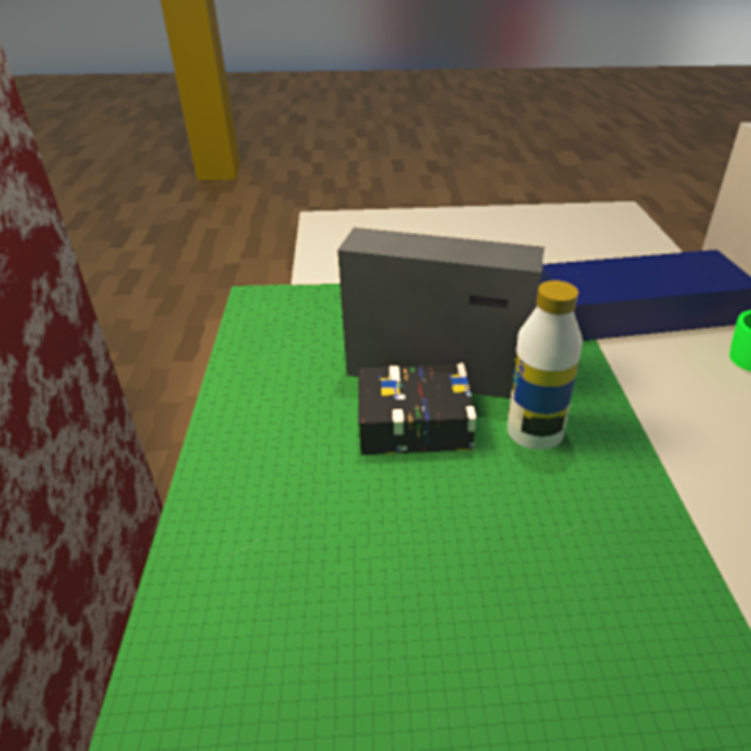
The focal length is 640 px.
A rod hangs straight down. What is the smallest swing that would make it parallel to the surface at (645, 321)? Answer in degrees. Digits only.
0

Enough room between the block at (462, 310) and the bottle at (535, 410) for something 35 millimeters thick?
no

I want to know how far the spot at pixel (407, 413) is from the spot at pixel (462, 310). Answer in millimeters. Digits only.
106

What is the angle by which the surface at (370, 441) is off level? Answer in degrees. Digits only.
90

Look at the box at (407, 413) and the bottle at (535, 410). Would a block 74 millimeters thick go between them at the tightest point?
no

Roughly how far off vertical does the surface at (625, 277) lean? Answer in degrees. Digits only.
90

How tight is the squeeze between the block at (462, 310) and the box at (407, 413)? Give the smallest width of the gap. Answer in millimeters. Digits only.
5

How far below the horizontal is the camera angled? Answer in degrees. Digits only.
37

